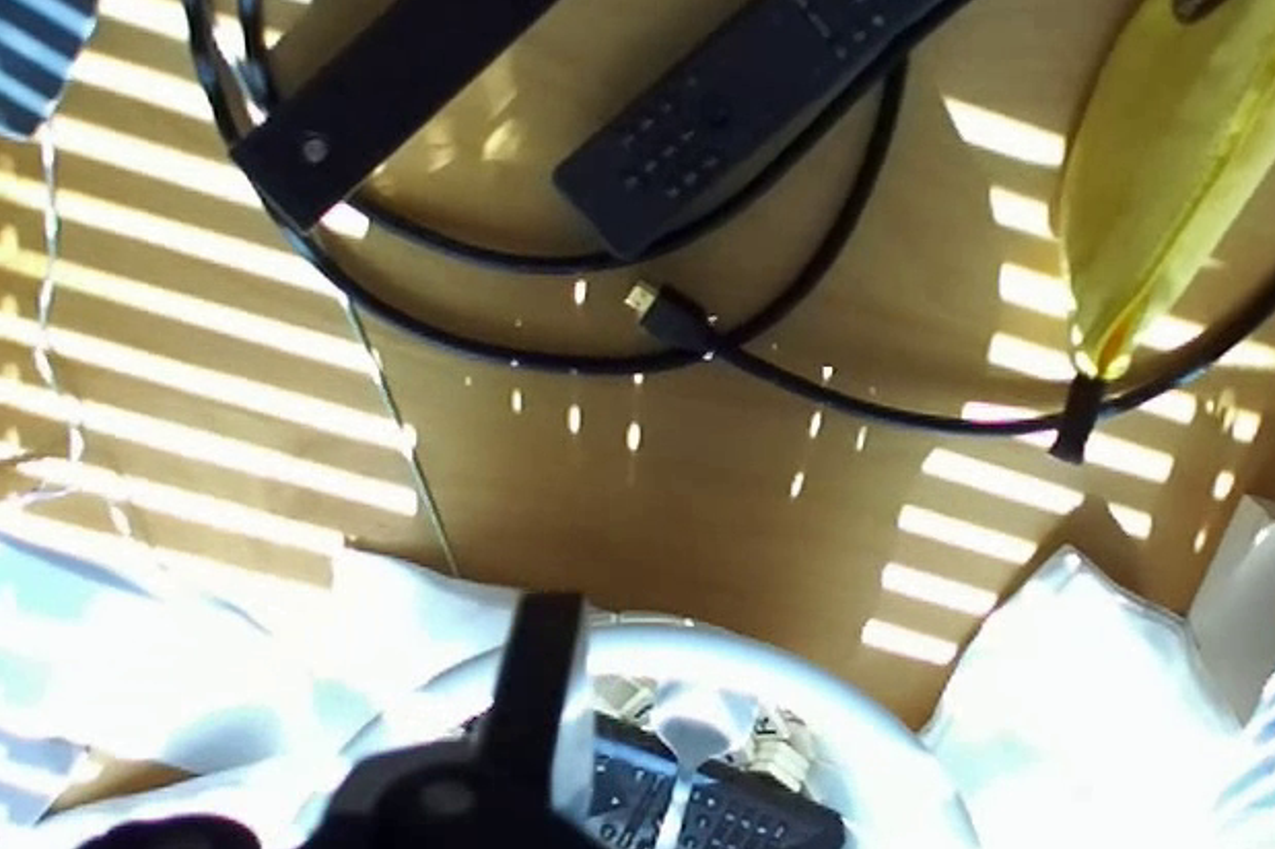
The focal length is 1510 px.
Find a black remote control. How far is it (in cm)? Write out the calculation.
Location: (668, 159)
Opposite edges: (727, 21), (809, 117)
Size in the image = sqrt((809 - 727)**2 + (117 - 21)**2) = 126 px
Physical size ~ 4.7 cm
Depth = focal length * physical size / size in the image = 1510 * 4.7 / 126 = 56.3 cm
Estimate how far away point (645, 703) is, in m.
0.617
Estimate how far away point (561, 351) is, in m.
0.628
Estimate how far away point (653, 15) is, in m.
0.590
